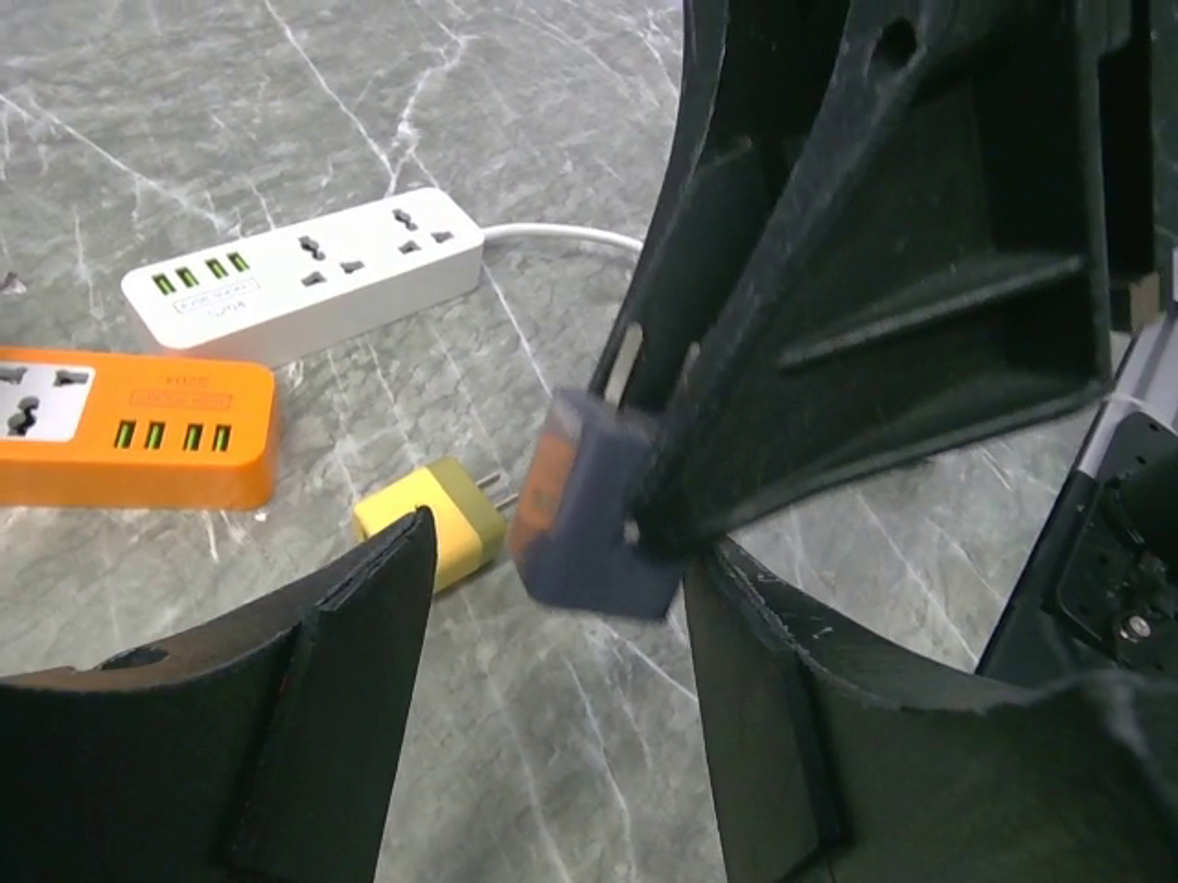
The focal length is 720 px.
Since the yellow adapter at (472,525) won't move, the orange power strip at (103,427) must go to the right in the image to meet it.
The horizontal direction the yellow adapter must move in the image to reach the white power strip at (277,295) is left.
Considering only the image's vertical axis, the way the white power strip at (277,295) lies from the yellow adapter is up.
